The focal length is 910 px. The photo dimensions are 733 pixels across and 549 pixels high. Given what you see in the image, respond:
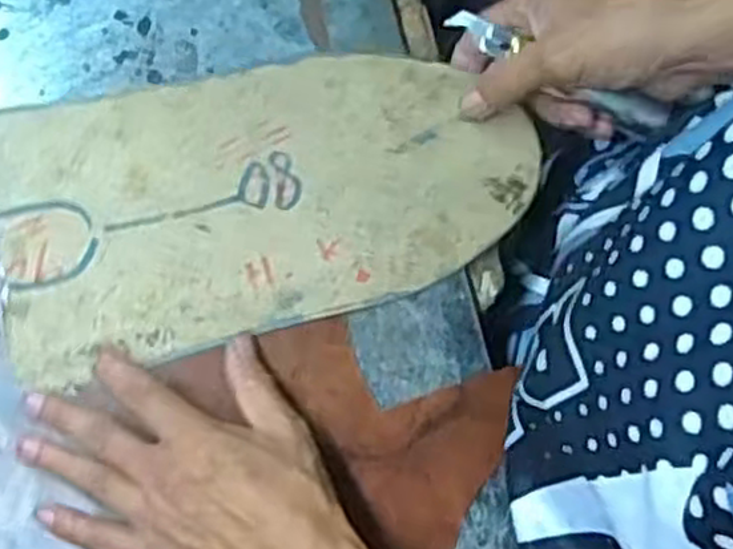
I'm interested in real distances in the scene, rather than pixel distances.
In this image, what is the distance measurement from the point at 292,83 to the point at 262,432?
0.204m

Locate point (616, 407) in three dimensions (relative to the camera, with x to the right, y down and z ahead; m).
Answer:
(0.096, 0.051, 0.368)

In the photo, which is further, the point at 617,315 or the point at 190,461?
the point at 190,461

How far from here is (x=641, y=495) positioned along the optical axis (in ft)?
1.168

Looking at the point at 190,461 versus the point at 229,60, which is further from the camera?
the point at 229,60

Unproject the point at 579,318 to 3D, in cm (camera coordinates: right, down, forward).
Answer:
(8.8, 1.8, 39.3)

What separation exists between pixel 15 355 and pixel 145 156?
0.130m

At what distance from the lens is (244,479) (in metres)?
0.405

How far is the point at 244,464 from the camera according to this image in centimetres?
41.0

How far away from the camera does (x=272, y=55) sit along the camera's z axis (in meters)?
0.522

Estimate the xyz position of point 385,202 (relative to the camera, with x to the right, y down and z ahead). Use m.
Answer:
(0.009, -0.040, 0.503)

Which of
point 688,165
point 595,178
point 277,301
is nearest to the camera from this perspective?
point 688,165

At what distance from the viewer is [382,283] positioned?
0.491m

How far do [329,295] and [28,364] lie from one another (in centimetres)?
16.2

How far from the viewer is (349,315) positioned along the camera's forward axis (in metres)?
0.488

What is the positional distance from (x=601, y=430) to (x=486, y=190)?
173mm

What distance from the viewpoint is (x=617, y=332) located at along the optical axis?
1.223 feet

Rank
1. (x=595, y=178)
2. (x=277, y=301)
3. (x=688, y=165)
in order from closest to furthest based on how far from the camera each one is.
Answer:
(x=688, y=165), (x=277, y=301), (x=595, y=178)

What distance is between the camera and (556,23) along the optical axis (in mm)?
463

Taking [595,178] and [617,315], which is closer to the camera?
[617,315]

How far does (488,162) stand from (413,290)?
0.086 meters

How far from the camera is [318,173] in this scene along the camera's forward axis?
50.4 centimetres

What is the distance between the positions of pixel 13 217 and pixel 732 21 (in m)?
0.371
